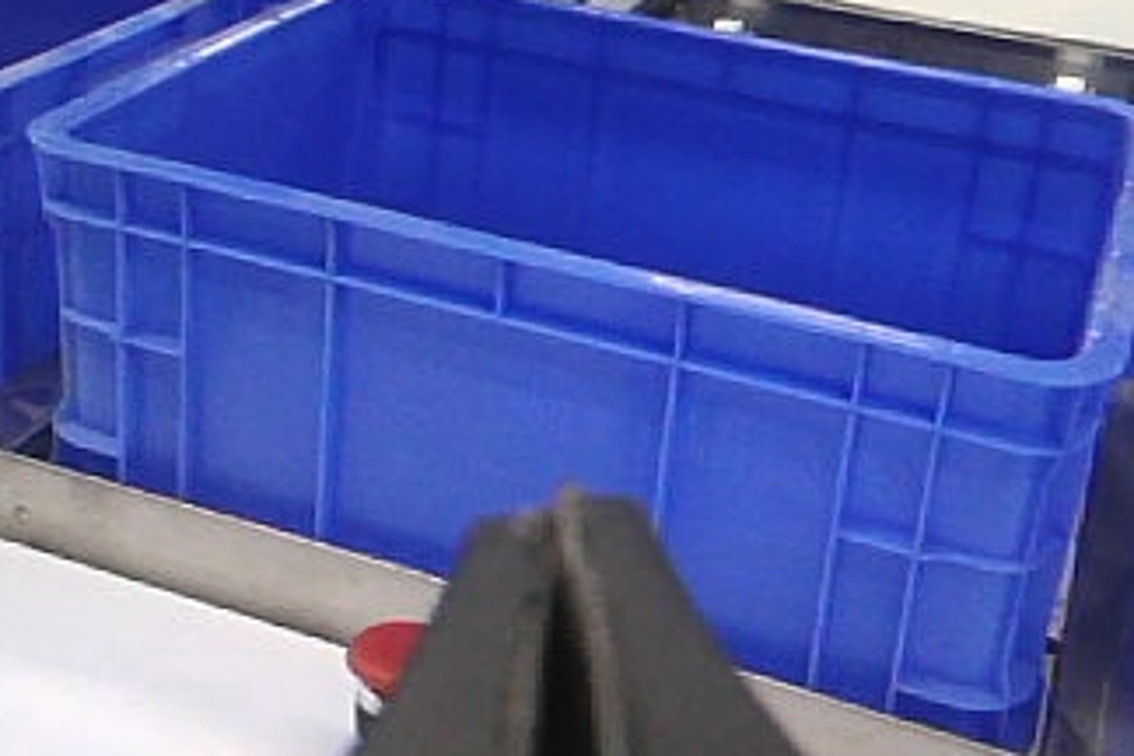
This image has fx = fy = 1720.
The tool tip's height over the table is 0.290 meters.
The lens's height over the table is 0.347 meters.
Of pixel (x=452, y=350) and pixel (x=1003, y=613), pixel (x=452, y=350) is higher.
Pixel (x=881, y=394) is 0.155 meters above the table.
